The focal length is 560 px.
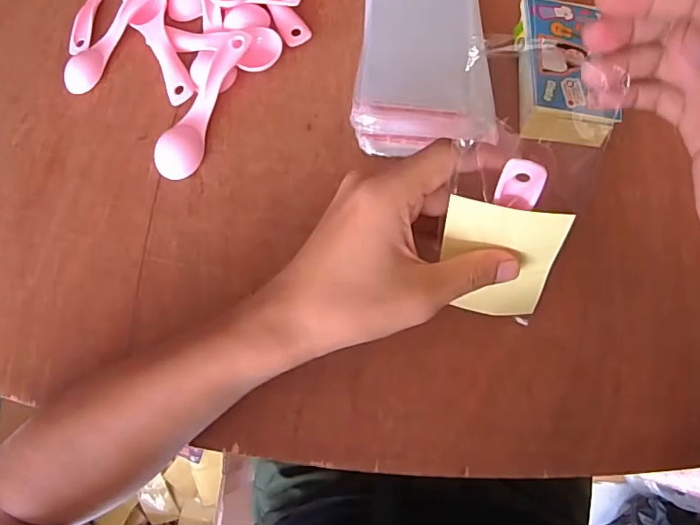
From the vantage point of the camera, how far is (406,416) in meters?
0.323

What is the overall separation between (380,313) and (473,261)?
0.176 ft

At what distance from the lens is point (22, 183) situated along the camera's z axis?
0.367m

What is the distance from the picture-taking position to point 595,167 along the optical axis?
0.353m

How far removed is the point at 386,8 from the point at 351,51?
40 mm

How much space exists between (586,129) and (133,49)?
0.341 m

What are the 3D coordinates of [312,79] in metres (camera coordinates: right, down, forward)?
(-0.028, -0.127, 0.375)

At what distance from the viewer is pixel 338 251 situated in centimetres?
25.3

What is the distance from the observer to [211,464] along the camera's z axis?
901 millimetres

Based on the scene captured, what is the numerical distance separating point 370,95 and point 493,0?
14.1 cm

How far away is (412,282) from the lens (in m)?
0.255

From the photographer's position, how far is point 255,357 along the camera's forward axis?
0.261 metres

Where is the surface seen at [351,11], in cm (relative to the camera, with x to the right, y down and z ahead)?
(-0.2, -18.9, 39.0)

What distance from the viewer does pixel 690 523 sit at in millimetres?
992

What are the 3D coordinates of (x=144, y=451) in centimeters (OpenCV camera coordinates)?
(-11.4, 10.4, 27.7)

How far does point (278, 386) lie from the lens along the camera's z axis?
332mm
